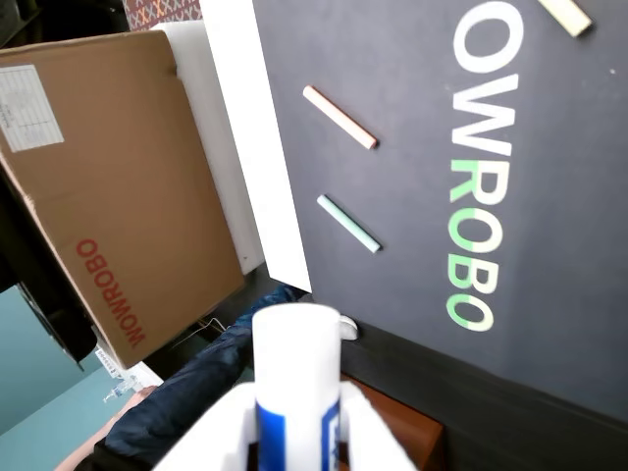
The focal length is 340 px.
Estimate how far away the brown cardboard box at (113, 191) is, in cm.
41.4
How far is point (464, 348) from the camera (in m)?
0.325
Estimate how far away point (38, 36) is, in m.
1.227
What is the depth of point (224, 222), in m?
0.533
